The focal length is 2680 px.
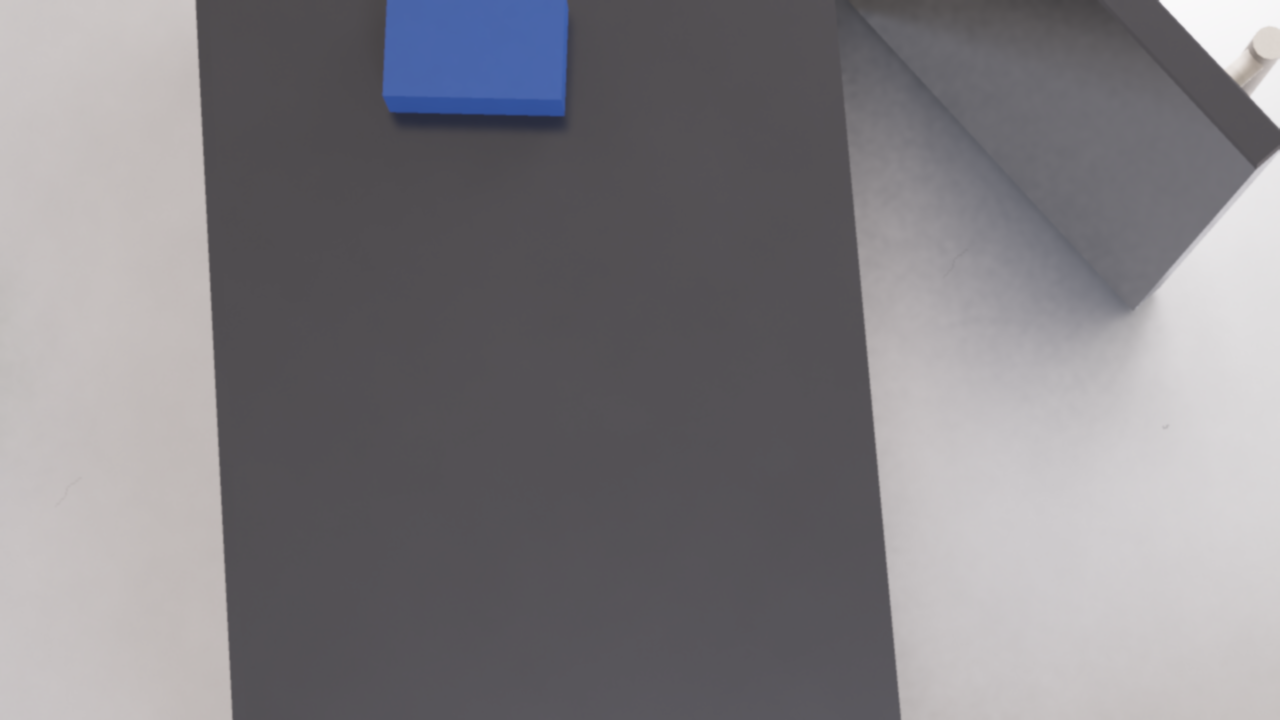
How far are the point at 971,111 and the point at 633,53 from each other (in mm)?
245

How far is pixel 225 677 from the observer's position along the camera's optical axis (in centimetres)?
102.0

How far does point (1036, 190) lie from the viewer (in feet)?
3.358

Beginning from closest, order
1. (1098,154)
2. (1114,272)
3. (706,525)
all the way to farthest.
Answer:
(706,525)
(1098,154)
(1114,272)

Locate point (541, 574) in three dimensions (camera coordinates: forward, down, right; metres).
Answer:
(0.786, 0.063, -0.029)

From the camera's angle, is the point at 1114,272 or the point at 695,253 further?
the point at 1114,272

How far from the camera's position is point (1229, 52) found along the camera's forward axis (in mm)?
1051

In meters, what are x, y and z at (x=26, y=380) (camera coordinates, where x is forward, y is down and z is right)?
(1.040, 0.008, -0.238)

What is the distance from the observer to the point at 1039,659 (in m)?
1.014

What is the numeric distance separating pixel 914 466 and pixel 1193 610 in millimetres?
118

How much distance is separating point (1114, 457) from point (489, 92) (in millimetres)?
346

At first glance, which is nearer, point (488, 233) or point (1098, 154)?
point (488, 233)

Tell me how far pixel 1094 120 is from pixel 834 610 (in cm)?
21.6

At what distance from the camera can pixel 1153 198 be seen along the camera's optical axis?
90.7cm

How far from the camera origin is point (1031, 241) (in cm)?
104.0

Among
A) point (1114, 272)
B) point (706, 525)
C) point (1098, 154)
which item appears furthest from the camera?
point (1114, 272)

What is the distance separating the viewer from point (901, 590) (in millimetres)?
1019

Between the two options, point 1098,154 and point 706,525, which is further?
point 1098,154

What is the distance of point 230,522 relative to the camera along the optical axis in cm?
79.1

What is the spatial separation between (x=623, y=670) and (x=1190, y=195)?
0.821 feet

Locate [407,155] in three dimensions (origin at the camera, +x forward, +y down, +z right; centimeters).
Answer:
(80.8, -6.2, -7.0)

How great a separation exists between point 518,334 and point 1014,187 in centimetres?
31.1

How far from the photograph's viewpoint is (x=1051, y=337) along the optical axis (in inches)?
40.70
